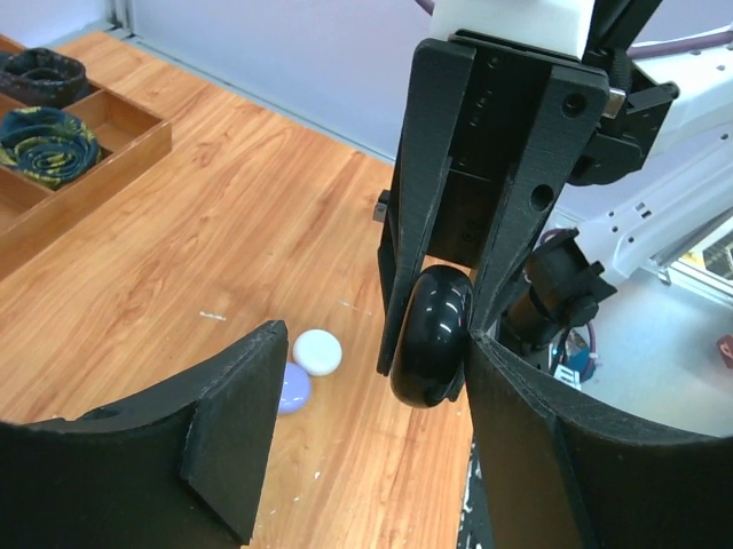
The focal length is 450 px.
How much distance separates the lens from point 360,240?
0.585 m

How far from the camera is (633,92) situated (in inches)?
10.64

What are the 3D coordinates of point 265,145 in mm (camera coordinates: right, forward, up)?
(-157, 645, 192)

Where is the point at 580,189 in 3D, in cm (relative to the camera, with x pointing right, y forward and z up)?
(34.8, 75.1, 15.1)

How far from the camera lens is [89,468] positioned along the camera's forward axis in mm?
51

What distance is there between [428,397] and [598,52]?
0.208 metres

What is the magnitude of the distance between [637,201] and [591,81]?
339 millimetres

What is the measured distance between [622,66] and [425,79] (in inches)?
5.58

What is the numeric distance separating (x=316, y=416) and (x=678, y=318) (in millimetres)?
610

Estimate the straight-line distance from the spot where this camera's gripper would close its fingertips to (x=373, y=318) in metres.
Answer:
0.367

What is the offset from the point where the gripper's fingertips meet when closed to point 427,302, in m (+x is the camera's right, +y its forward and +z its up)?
(0.018, -0.010, 0.011)

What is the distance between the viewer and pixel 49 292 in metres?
0.415

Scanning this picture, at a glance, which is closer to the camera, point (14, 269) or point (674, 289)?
point (14, 269)

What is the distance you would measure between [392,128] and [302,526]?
62.0 centimetres

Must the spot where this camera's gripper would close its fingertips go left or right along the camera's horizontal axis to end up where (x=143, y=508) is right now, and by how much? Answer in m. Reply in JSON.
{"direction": "left", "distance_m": 0.032}

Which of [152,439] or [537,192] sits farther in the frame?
[537,192]

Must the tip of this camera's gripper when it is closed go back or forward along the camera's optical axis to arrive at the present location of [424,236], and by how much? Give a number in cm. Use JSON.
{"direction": "forward", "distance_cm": 1.9}

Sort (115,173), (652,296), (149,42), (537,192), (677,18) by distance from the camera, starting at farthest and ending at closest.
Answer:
(149,42)
(652,296)
(677,18)
(115,173)
(537,192)

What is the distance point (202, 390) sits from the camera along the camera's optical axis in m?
0.087

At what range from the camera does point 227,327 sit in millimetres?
450

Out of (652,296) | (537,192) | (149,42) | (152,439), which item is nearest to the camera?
(152,439)

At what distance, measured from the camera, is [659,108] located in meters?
0.263

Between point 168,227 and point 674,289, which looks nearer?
point 168,227

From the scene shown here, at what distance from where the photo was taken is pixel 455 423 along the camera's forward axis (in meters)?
0.464

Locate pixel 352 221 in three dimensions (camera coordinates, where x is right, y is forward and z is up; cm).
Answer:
(-2.9, 60.5, 7.7)

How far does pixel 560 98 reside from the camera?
0.153 meters

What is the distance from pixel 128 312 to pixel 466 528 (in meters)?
0.375
